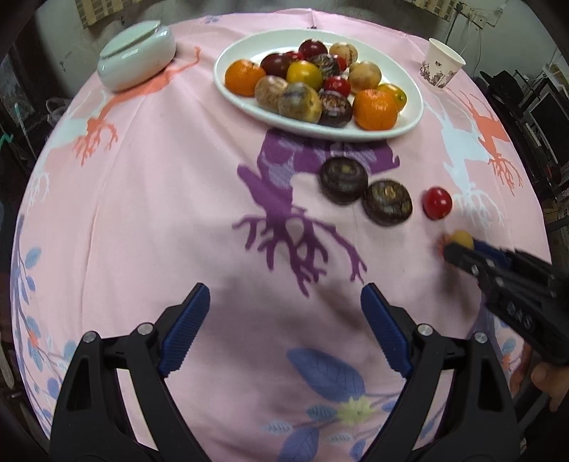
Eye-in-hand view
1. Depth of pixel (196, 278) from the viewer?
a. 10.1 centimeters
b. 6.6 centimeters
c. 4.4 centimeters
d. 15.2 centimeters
d. 15.2 centimeters
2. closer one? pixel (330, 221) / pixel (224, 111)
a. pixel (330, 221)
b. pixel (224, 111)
a. pixel (330, 221)
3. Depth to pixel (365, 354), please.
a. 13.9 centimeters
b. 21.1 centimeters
a. 13.9 centimeters
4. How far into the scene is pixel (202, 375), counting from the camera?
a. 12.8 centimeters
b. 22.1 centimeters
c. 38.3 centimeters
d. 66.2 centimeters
a. 12.8 centimeters
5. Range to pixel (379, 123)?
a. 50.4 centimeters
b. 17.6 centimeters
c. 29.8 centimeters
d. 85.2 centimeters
b. 17.6 centimeters
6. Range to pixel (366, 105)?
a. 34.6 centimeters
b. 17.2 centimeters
b. 17.2 centimeters
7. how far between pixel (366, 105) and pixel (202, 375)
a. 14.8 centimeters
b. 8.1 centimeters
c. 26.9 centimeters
c. 26.9 centimeters
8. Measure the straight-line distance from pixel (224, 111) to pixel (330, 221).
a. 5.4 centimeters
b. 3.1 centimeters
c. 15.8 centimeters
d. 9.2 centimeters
c. 15.8 centimeters
